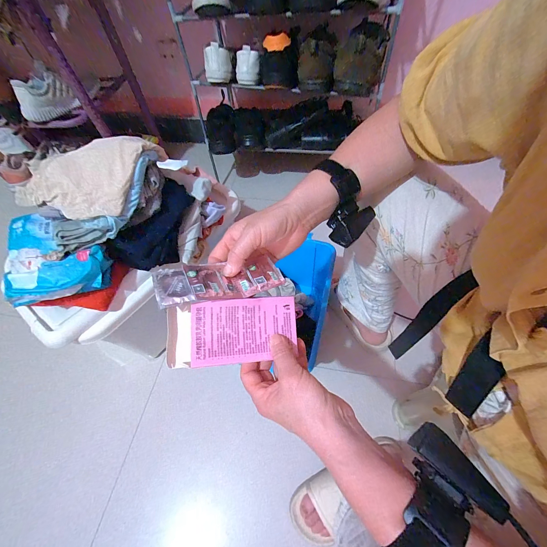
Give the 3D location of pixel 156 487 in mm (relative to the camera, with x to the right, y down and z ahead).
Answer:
(-254, 466, 575)

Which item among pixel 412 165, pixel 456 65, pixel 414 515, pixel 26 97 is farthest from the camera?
pixel 26 97

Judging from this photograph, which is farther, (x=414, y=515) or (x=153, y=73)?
(x=153, y=73)

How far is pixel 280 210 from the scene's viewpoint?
0.303 m

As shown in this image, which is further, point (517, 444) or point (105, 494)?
point (105, 494)

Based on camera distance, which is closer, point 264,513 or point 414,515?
point 414,515

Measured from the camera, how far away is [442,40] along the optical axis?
26.8 cm

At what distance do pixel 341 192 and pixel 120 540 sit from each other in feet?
2.528

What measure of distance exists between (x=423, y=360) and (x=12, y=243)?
0.885m

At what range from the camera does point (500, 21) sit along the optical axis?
18.9 centimetres

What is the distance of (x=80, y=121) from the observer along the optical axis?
2.618 ft

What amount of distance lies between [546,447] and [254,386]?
0.240 m

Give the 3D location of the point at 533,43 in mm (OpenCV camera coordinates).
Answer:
(167, -147, 169)

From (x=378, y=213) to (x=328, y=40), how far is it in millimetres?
511

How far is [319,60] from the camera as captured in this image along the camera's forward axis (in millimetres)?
657

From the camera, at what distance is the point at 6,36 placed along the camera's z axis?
0.618 metres

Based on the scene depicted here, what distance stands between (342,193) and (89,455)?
78.5 cm

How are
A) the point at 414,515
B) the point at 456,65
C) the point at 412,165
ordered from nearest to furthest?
the point at 414,515 < the point at 456,65 < the point at 412,165

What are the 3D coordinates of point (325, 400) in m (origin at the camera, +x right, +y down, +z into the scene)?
(0.048, 0.117, 0.243)

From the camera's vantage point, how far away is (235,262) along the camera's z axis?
30.1cm

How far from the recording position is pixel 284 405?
0.249 m

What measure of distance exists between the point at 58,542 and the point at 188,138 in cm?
143.3

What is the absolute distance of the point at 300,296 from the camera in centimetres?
70.9
